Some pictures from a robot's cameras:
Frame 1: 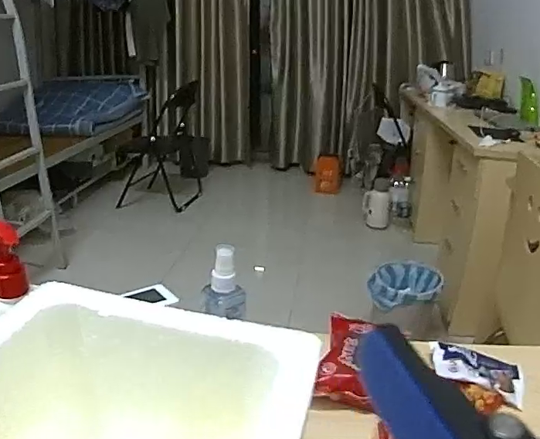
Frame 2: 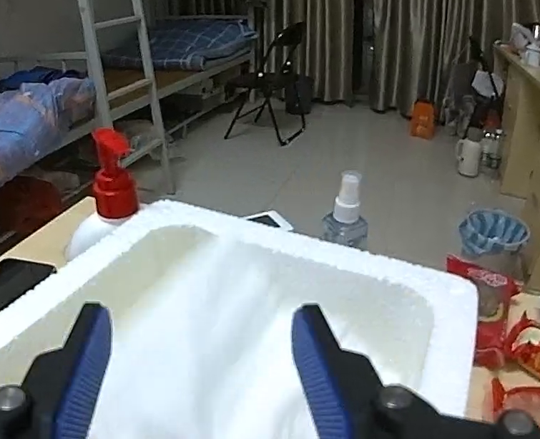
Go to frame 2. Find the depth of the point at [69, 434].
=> It's about 0.07 metres away.
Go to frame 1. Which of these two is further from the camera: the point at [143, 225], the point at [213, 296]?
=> I think the point at [143, 225].
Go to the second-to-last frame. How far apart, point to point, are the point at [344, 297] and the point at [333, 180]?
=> They're about 1.35 metres apart.
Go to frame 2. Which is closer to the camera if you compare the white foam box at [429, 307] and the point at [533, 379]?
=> The white foam box at [429, 307], I think.
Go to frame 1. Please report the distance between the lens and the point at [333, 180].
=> Looks like 3.23 metres.
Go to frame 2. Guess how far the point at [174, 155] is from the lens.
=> 2.57 metres, roughly.
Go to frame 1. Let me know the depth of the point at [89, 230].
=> Somewhere near 2.47 metres.
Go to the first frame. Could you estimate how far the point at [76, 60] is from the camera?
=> 3.59 metres.
